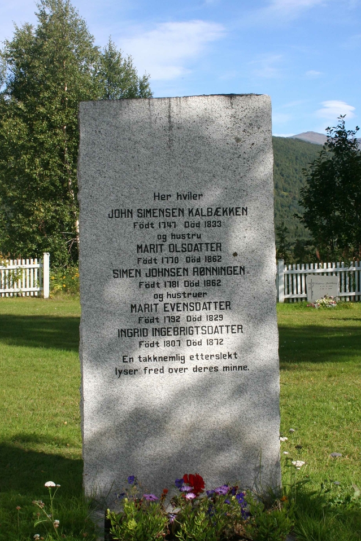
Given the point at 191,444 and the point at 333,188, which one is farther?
the point at 333,188

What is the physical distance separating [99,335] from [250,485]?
134cm

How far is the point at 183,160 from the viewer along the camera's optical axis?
3.74 metres

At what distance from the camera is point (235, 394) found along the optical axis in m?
3.66

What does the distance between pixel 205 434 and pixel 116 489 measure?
655 mm

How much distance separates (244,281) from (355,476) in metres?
1.73

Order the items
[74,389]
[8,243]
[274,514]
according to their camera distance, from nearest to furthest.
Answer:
[274,514], [74,389], [8,243]

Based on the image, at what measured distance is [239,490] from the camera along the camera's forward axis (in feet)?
11.9

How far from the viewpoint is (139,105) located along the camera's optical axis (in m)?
3.75

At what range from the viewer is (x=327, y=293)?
18521 millimetres

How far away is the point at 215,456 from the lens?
3.66m

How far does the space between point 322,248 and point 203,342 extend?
1936cm

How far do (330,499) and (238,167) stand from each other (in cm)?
217

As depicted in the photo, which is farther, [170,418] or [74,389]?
[74,389]

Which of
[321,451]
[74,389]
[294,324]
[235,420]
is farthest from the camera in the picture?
[294,324]

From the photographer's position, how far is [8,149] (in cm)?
2893

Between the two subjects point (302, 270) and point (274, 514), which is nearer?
point (274, 514)

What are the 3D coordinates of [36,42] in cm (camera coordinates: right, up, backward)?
(-739, 1175, -3061)

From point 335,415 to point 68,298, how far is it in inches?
628

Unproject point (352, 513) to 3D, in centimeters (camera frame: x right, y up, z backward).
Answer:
(104, -146, -345)

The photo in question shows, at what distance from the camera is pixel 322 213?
22888 mm

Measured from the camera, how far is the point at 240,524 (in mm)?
3189

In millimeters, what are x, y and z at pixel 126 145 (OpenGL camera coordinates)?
(-343, 790, -3739)
